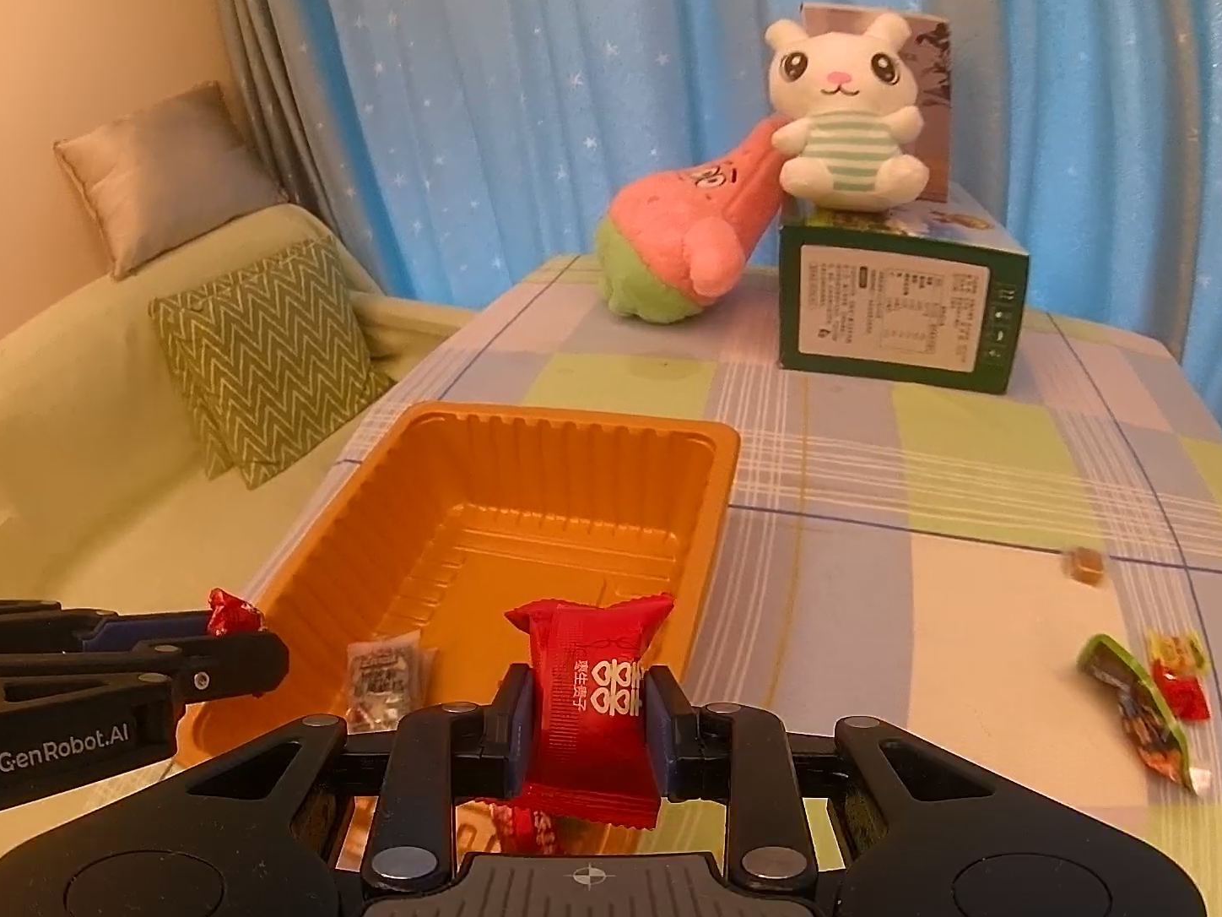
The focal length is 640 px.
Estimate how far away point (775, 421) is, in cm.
45.0
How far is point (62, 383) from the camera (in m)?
0.86
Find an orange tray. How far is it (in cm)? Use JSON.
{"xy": [474, 511], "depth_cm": 42.3}
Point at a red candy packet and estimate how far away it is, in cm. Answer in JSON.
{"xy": [587, 758], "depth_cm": 13.2}
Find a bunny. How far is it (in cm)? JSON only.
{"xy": [845, 91], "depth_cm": 37.0}
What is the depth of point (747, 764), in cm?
7.8
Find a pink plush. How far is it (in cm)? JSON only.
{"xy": [676, 236], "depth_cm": 51.7}
